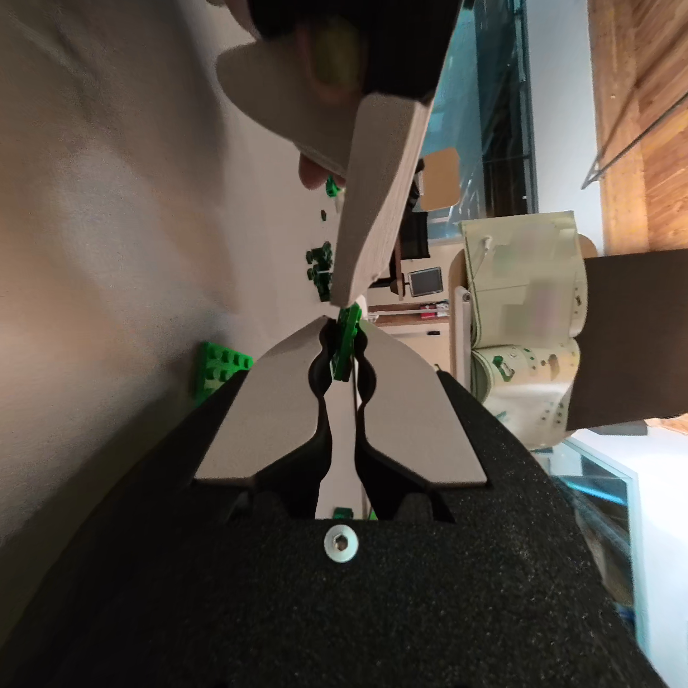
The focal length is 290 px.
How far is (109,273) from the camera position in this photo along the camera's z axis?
7.7 centimetres

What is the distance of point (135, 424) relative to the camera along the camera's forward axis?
8.2 cm

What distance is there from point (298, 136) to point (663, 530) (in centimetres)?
348.3

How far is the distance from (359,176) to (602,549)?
17.052 ft

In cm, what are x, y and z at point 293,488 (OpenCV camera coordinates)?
(-1.2, 3.5, 6.9)

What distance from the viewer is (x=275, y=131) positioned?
0.081 m

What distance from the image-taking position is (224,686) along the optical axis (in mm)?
36

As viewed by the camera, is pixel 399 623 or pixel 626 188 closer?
pixel 399 623

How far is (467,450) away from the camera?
2.74 inches

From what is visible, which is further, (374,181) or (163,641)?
(374,181)

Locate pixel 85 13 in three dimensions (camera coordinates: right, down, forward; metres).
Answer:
(-0.067, -0.085, 0.075)

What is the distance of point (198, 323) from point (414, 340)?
3.863m

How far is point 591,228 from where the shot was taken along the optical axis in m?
3.371

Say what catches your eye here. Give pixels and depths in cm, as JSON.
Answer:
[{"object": "plate", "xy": [344, 353], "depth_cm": 11.7}]

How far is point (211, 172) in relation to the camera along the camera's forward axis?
0.122 m

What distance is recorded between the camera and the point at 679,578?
6.972 ft

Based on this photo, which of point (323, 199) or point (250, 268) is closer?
point (250, 268)

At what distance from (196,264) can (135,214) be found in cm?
2.6
